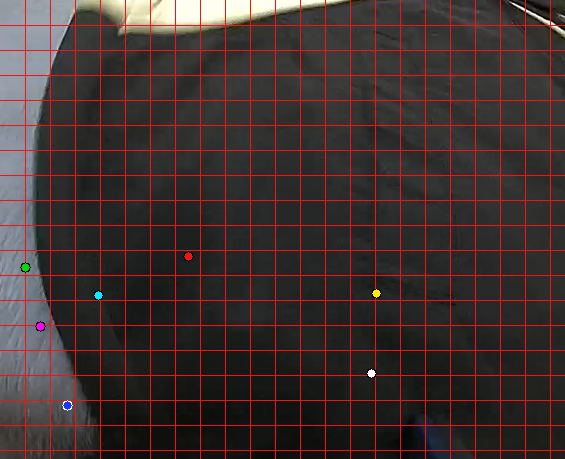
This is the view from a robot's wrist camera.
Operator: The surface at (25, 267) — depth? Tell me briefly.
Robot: 4.7 inches.
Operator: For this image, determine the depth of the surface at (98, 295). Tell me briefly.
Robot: It's about 4.4 inches away.
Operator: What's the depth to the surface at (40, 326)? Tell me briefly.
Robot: Its depth is about 4.4 inches.
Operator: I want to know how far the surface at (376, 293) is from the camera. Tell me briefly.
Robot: Maybe 5.0 inches.
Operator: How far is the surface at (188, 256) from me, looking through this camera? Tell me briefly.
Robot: 4.8 inches.
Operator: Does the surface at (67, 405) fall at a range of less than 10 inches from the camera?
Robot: yes
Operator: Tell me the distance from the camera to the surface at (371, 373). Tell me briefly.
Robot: Maybe 4.5 inches.
